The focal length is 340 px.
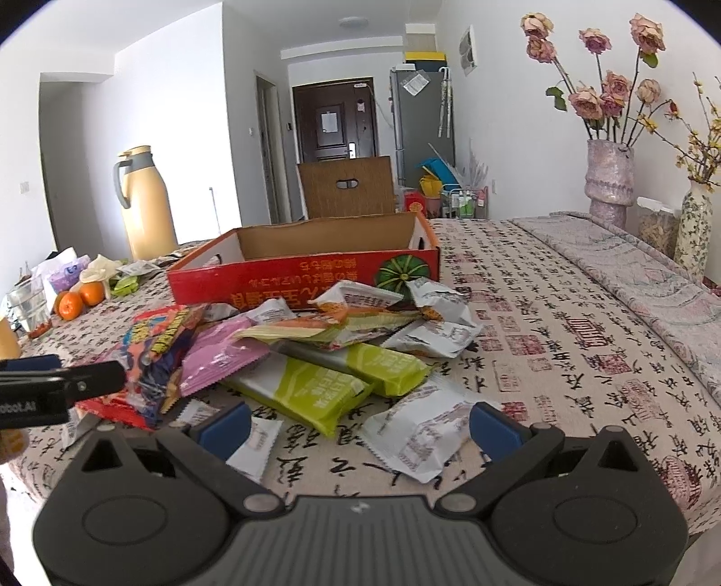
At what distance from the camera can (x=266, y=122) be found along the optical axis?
3401mm

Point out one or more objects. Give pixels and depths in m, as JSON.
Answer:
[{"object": "red bag", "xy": [149, 355], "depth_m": 0.223}, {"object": "green packet", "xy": [311, 392], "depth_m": 0.224}, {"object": "open red cardboard box", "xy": [306, 280], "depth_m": 0.355}, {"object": "white packet", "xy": [418, 437], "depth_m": 0.189}]

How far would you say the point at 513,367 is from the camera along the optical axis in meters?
0.262

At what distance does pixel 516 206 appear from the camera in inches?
59.29

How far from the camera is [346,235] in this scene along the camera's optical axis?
21.79 inches

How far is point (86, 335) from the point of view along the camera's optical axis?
0.385 m

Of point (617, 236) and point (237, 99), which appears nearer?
point (617, 236)

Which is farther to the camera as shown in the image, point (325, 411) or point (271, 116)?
point (271, 116)

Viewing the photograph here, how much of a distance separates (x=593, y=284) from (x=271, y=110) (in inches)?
169.52

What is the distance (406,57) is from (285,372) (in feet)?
11.523

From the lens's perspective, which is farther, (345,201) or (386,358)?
(345,201)

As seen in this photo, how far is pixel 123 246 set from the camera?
9.561ft

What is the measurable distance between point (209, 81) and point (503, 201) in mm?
2617

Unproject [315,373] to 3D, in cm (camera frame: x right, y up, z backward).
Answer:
(-3.4, -3.5, -24.1)

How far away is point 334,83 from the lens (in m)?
3.884

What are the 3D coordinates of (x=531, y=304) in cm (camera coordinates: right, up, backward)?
(20.1, 2.6, -36.1)

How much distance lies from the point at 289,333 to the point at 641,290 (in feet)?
1.580

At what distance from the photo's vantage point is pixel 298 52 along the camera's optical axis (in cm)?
340.6
